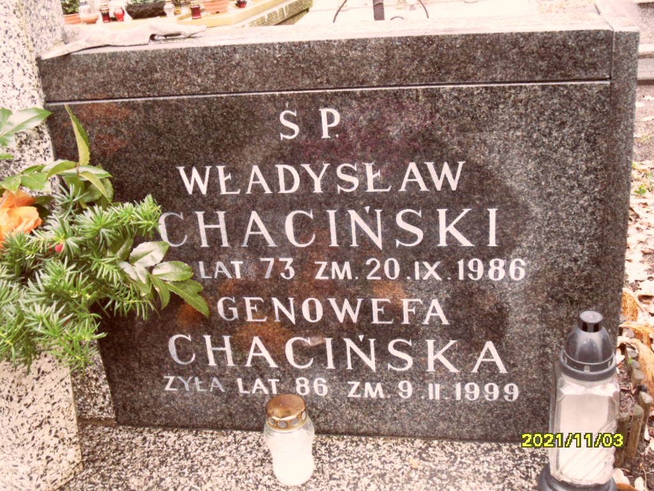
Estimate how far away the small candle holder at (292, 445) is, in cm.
107.6
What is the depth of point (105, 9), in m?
5.340
